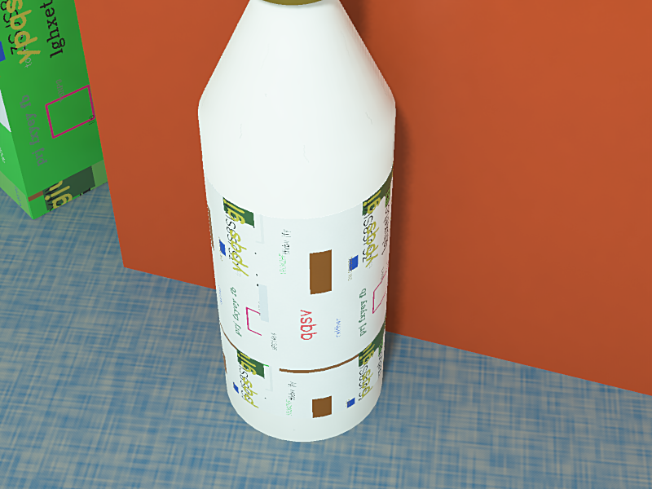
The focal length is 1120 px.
- Depth reading at the spot at pixel (160, 328), in centimetres? Answer in JSON.
- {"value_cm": 48.1}
- Depth reading at the spot at pixel (77, 382), in centimetres? Answer in JSON.
- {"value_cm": 46.0}
- Depth reading at the spot at pixel (248, 394), in centimetres? Answer in JSON.
- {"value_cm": 43.0}
- Depth reading at the spot at pixel (294, 420), in centimetres? Answer in JSON.
- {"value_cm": 43.0}
- Depth reading at the spot at pixel (48, 355), in centimetres? Answer in JSON.
- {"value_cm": 47.1}
- Depth reading at the spot at pixel (565, 68), in centimetres? Answer in JSON.
- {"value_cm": 36.4}
- camera to the spot at pixel (240, 71) distance pls
[centimetres] Answer in JSON.
- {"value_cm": 33.9}
